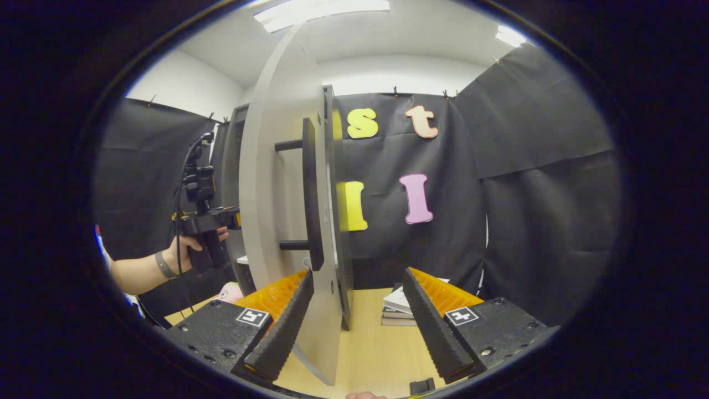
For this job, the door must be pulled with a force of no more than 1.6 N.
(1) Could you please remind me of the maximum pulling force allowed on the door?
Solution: The maximum pulling force allowed is 1.6 N.
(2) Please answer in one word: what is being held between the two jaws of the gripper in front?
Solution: Nothing
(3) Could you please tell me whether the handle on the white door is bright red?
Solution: No, it's dark.
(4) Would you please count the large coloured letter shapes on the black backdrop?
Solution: There are four large letter shapes on the backdrop.
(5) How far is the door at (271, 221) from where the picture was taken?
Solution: About 11.7 centimetres
